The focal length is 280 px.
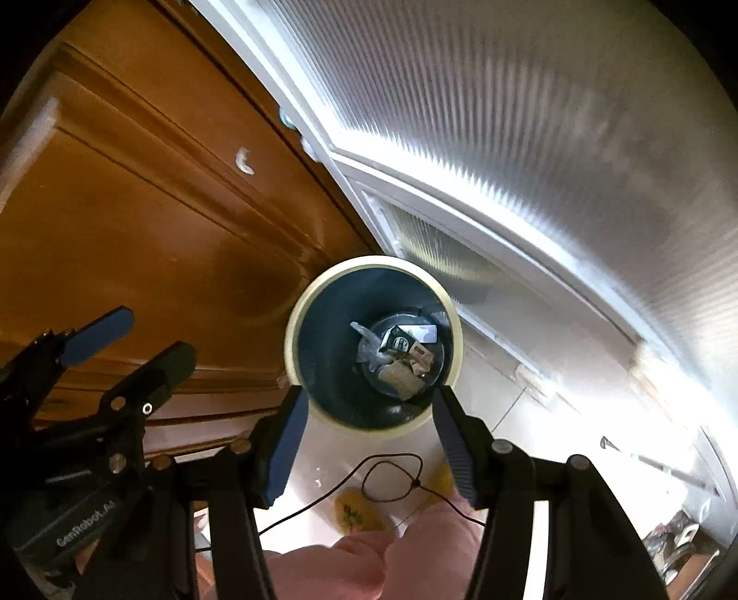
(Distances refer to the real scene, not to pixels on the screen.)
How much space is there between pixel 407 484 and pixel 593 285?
553 millimetres

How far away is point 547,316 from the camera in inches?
7.99

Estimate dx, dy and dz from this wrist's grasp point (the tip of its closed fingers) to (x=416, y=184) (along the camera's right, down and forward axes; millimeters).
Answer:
(27, -118, 30)

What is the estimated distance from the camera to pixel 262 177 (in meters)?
0.22

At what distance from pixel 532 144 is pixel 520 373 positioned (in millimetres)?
392

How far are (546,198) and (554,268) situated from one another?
0.04 meters

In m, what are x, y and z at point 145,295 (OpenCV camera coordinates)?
(-0.203, -0.019, 0.194)

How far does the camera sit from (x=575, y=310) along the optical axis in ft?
0.47

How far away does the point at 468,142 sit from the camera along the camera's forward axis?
10.8cm

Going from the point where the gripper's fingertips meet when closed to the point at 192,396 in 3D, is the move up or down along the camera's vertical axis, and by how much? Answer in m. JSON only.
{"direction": "down", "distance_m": 0.070}

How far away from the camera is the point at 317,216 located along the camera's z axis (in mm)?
315

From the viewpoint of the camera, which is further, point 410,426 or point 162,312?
point 410,426

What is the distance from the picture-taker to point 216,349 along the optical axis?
1.040 feet

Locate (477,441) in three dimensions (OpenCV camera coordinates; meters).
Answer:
(0.034, 0.039, 0.078)

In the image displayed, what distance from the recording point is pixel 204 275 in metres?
0.24

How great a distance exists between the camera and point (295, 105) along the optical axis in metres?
0.14

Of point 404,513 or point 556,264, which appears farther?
point 404,513

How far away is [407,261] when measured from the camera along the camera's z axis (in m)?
0.36

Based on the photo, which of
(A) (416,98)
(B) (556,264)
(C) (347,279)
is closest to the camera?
(A) (416,98)

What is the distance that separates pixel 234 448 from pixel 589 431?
25.46 inches

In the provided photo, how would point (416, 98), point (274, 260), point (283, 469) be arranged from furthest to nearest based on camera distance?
point (274, 260)
point (416, 98)
point (283, 469)

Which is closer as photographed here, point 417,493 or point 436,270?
point 436,270

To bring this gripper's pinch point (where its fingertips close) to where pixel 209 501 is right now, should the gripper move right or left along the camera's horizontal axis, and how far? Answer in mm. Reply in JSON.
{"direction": "left", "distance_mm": 40}

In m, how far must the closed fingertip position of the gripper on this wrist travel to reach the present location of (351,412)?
0.29

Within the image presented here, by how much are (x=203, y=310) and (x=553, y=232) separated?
31.5 cm

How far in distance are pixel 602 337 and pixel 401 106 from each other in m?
0.18

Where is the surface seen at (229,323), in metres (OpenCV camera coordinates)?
(-0.173, 0.008, 0.315)
